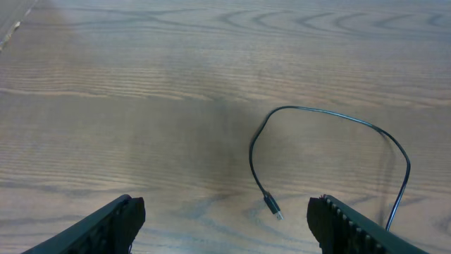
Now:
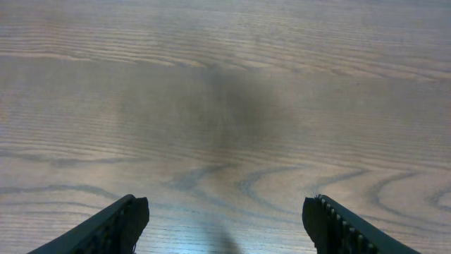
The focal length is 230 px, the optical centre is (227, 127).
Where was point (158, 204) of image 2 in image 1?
[168, 233]
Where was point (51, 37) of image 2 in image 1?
[72, 77]
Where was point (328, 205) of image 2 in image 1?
on the gripper
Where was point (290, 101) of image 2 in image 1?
[293, 130]
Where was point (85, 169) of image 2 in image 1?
[98, 199]
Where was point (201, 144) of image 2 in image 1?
[208, 173]
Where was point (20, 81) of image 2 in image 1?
[42, 117]
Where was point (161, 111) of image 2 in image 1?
[171, 142]
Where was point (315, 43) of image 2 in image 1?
[313, 76]
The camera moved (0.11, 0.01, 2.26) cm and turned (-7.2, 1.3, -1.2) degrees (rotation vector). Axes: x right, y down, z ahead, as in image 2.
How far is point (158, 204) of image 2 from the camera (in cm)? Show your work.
Match in image 1: (168, 233)
Lens distortion: small
Without the rotation = (168, 233) rotated by (7.2, -1.3, 1.2) degrees = (164, 199)
Shift in x = 164 - 158 = 6 px, too small to triangulate
Depth ~ 35.3 cm
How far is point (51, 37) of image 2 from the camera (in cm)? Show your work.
Match in image 1: (72, 77)
Lens distortion: small
Without the rotation = (72, 77) rotated by (7.2, -1.3, 1.2) degrees = (60, 41)
Shift in x = 60 - 51 = 9 px, too small to triangulate
Depth ~ 45.5 cm
